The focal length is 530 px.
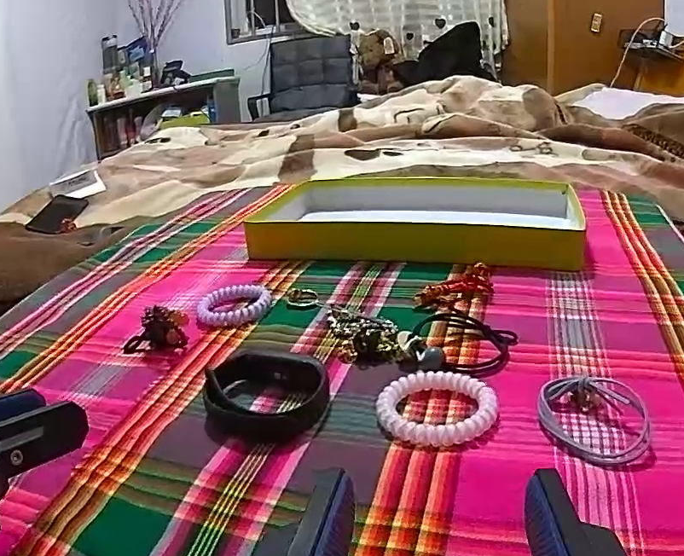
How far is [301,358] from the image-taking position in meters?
0.265

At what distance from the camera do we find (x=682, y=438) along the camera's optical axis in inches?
7.59

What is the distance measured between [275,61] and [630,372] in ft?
9.274

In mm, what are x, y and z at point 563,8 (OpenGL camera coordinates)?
(874, 1190, -1894)

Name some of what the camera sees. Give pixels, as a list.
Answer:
- bed [440,139]

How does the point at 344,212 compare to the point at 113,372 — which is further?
the point at 344,212

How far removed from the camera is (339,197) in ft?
1.870

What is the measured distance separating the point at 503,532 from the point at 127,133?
9.527 ft

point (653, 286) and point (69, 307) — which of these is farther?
point (69, 307)

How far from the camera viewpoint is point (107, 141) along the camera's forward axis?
2619 mm

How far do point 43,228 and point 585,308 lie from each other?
0.904 m

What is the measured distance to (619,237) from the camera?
0.436 m

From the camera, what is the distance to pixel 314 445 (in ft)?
0.739

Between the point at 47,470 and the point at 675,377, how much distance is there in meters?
0.335

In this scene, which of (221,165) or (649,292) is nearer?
(649,292)

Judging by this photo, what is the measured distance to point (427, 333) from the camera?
0.310 meters

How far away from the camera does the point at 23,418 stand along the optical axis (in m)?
0.158

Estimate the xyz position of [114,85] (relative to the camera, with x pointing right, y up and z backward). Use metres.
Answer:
(-1.268, 1.069, -2.555)
